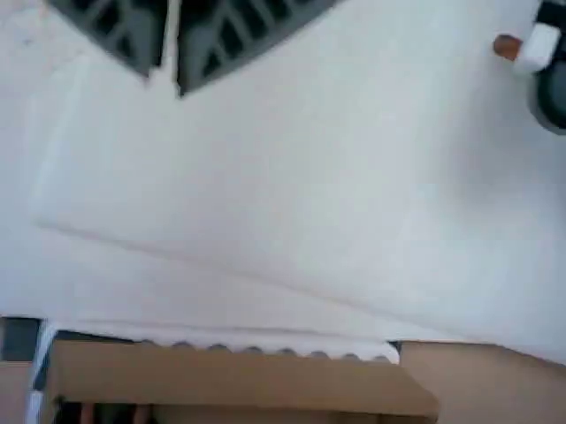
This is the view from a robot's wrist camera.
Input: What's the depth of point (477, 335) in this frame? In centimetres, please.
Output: 26.2 cm or so.
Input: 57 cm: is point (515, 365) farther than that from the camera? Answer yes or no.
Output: No
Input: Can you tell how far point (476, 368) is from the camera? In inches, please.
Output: Approximately 10.5 in.
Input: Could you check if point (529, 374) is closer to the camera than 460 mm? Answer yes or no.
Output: Yes
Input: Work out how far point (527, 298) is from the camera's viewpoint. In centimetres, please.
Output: Roughly 26.1 cm.
